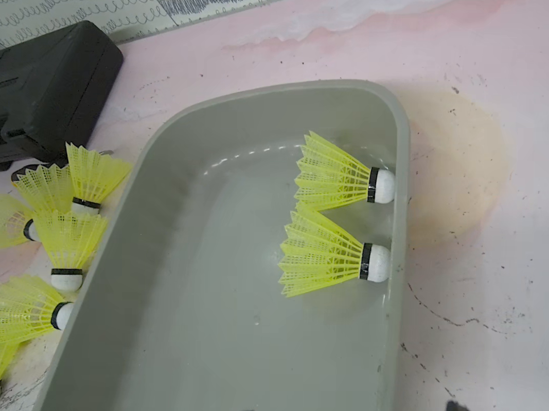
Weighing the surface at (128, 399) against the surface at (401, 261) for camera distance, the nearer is the surface at (401, 261).
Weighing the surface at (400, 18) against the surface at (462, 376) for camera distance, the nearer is the surface at (462, 376).
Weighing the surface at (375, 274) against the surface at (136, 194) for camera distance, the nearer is the surface at (375, 274).
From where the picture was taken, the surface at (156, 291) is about 34.9 centimeters away.
